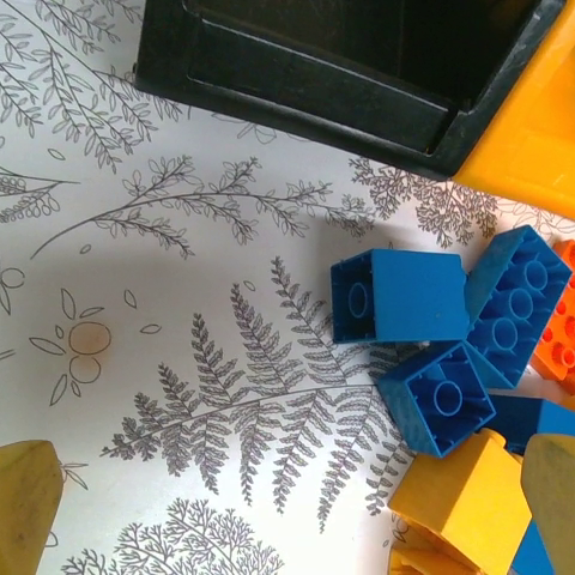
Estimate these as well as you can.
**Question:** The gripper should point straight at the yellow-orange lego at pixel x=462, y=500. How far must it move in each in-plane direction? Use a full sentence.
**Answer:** In the wrist camera view, aligning the jaws with the yellow-orange lego at pixel x=462, y=500 takes a move of 60 mm to the right and 62 mm down.

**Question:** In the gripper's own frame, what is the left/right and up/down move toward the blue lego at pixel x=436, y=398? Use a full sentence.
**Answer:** To line the gripper up with the blue lego at pixel x=436, y=398 in its own frame, it should move 57 mm to the right and 44 mm down.

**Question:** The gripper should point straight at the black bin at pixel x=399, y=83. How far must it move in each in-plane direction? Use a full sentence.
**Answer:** In the wrist camera view, aligning the jaws with the black bin takes a move of 37 mm to the right and 66 mm up.

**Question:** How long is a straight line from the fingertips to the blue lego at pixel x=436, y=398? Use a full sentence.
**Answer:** The blue lego at pixel x=436, y=398 lies roughly 103 mm from the fingertips.

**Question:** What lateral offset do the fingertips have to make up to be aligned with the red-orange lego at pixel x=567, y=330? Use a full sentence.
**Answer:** The lateral move that lines the hand up with the red-orange lego at pixel x=567, y=330 is 130 mm to the right.

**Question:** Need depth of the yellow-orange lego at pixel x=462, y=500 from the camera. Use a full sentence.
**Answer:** In this image, the depth of the yellow-orange lego at pixel x=462, y=500 is roughly 157 mm.

